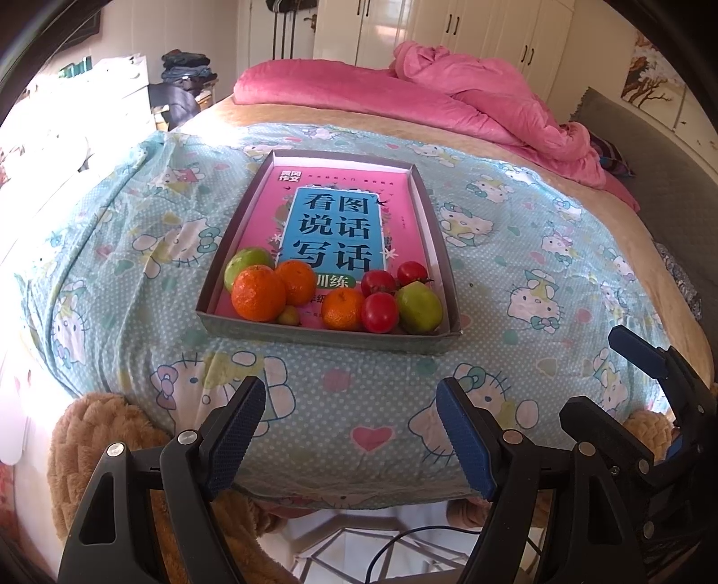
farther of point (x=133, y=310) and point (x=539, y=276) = point (x=539, y=276)
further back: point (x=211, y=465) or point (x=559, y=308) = point (x=559, y=308)
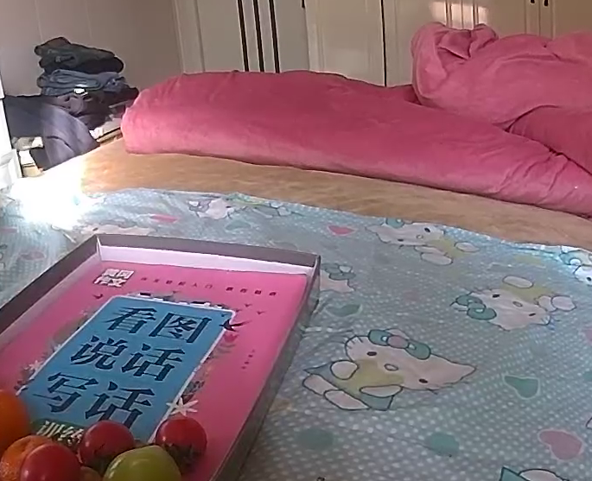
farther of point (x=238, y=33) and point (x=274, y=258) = point (x=238, y=33)
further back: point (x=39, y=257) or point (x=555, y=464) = point (x=39, y=257)
